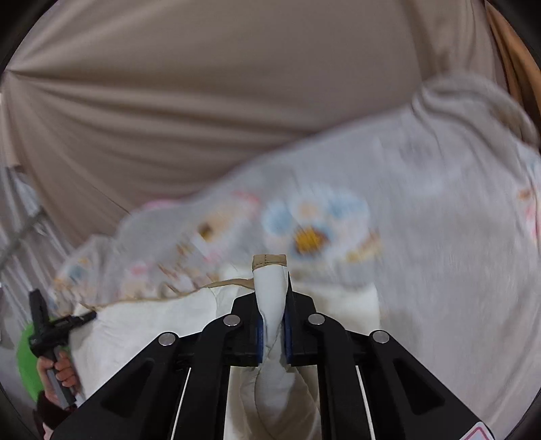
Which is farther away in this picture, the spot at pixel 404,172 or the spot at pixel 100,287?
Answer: The spot at pixel 100,287.
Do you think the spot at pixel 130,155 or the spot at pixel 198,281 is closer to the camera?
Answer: The spot at pixel 198,281.
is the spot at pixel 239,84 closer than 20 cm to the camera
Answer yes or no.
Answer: No.
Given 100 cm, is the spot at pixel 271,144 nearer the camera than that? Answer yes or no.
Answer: Yes.
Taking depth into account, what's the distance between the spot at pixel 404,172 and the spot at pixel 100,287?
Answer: 88.9 cm.
